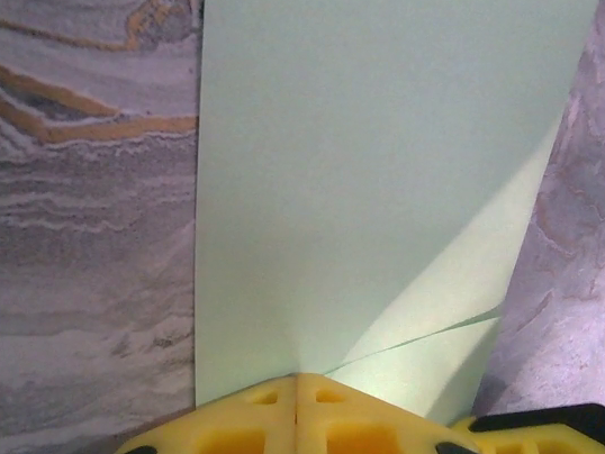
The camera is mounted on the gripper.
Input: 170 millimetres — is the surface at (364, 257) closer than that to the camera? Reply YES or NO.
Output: YES
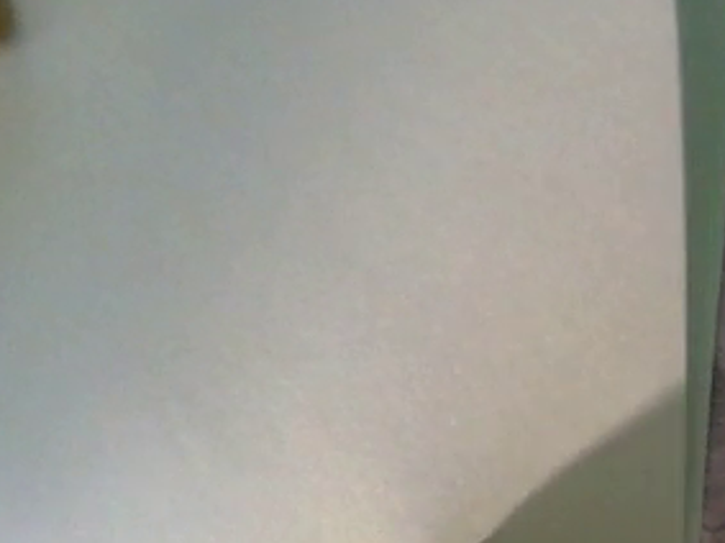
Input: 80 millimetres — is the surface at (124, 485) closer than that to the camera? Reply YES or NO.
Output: NO
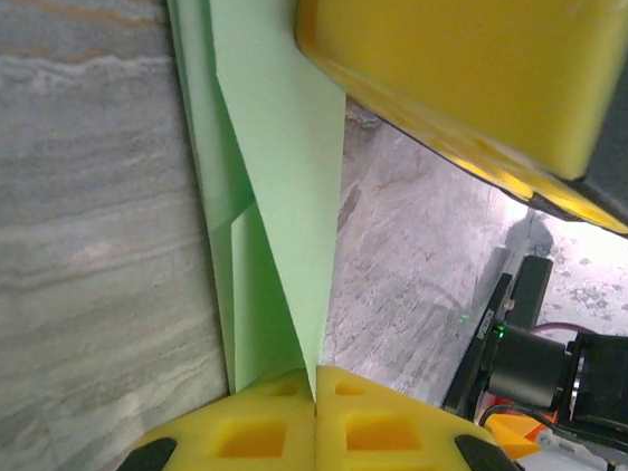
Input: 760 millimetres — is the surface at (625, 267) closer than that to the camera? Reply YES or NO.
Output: YES
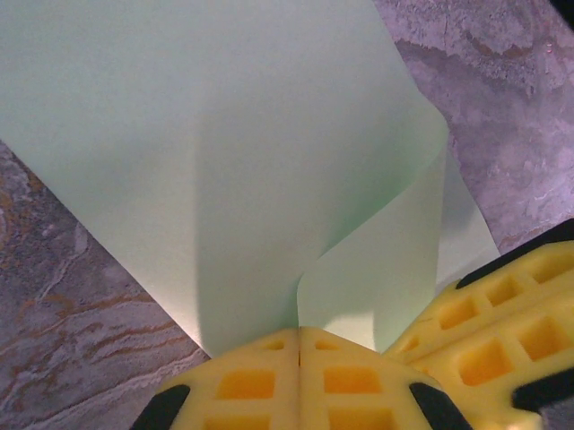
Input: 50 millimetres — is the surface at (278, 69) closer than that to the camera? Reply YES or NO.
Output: NO
